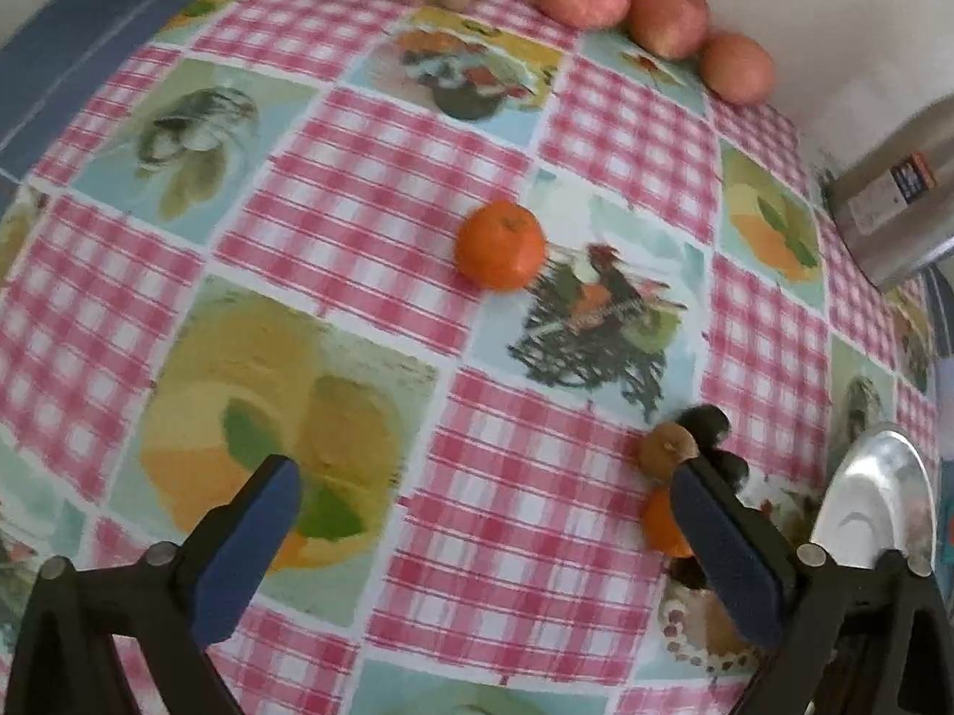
The span of the tangerine at x=502, y=250 from edge to edge is 3.7 cm.
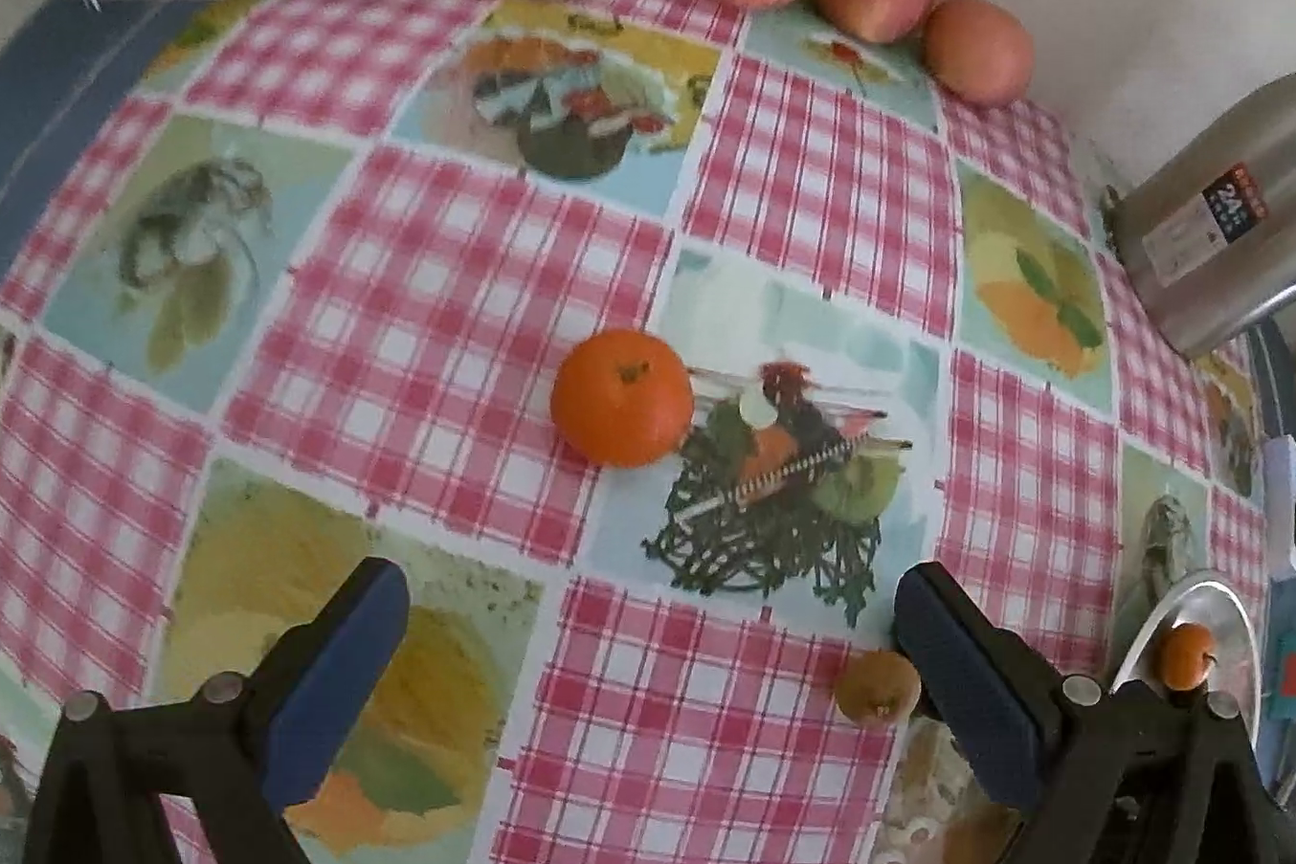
The span of the orange at x=623, y=396 from edge to edge is 3.8 cm.
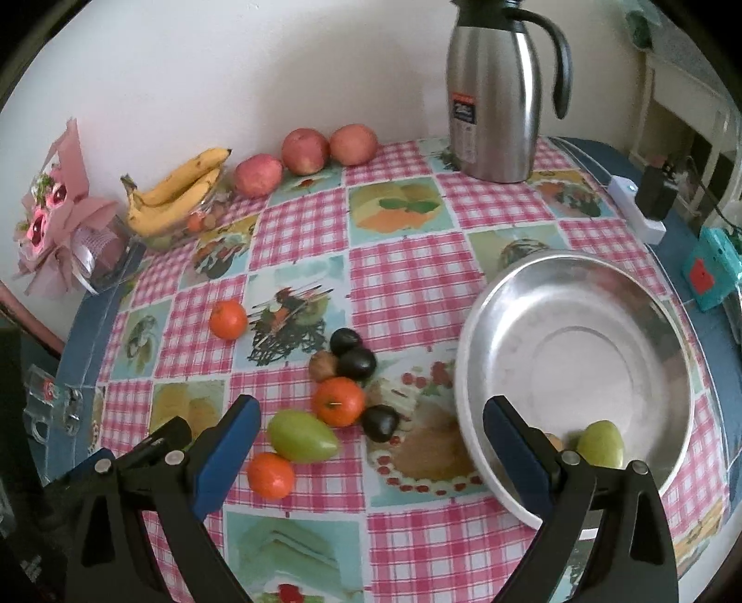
The span of the orange tomato-like fruit at x=338, y=400 from edge to edge is 3.5 cm.
